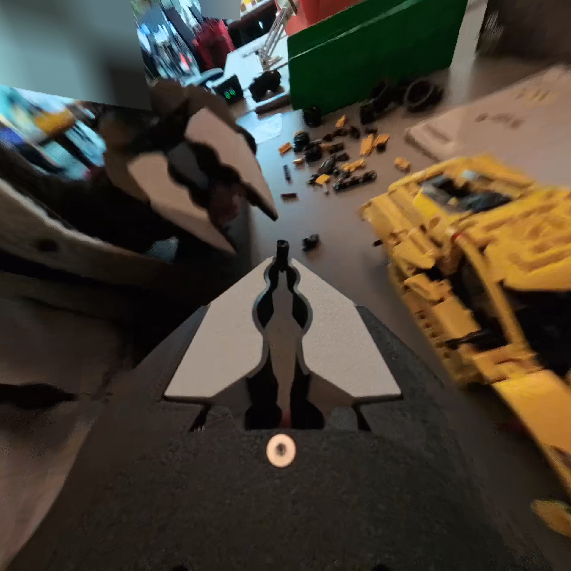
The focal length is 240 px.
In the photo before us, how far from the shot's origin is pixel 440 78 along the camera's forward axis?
40.9 cm

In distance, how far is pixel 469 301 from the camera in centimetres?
15.8

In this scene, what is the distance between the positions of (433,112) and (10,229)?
1.681 ft

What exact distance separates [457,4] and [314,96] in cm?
23.2

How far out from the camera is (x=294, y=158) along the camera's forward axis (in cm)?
41.8

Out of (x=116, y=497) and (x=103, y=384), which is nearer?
(x=116, y=497)

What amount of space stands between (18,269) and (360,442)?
0.308 m

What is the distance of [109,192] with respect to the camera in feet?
0.885

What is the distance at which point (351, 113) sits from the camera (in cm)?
44.5

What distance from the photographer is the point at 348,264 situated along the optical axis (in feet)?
0.811

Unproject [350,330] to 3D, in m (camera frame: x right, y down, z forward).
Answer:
(0.023, 0.016, 0.085)

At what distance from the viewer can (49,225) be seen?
0.194 m

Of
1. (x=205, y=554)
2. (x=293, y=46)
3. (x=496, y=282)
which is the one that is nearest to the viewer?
(x=205, y=554)

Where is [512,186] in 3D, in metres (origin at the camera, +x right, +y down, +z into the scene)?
(0.151, -0.066, 0.160)

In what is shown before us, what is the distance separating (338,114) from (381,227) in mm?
381

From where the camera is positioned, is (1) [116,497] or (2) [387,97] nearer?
(1) [116,497]

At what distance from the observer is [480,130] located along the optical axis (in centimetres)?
29.2
